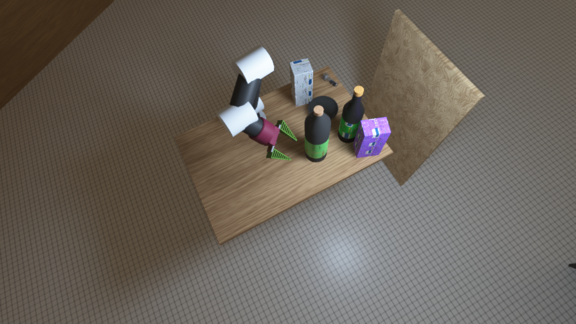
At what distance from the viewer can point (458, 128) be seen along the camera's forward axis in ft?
7.101

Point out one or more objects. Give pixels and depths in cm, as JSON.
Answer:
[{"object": "bowl", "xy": [326, 104], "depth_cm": 127.9}, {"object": "box", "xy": [301, 81], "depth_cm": 114.7}, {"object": "bottle", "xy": [351, 116], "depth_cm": 103.2}]

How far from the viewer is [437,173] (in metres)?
2.040

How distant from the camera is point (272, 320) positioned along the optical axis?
5.726ft

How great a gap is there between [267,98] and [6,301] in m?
2.113

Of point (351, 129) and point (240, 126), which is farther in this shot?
point (351, 129)

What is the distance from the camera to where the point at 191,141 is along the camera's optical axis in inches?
49.32

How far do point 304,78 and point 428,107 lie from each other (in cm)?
64.4

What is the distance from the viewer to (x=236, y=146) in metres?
1.231

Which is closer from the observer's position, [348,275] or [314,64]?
[348,275]

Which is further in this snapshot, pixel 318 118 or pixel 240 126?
pixel 318 118

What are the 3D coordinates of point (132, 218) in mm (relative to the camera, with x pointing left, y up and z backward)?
(1067, -385, -2039)

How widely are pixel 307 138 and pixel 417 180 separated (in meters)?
1.306

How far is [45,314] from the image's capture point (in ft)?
5.999

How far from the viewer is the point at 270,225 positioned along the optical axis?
196.4 cm

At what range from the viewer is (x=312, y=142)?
3.373 feet

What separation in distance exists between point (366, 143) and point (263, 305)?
4.068 ft

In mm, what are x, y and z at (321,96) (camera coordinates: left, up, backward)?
(-141, 278, -1269)
